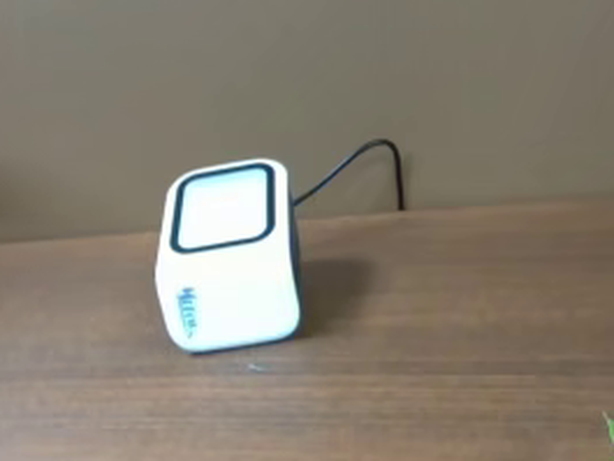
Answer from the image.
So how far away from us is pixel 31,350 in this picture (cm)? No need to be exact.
55 centimetres.
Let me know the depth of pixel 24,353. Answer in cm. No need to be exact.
55 centimetres.
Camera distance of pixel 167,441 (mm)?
420 millimetres.
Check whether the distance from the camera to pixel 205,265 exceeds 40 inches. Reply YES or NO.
NO.
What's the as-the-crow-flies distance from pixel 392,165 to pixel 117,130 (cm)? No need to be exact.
25 centimetres.
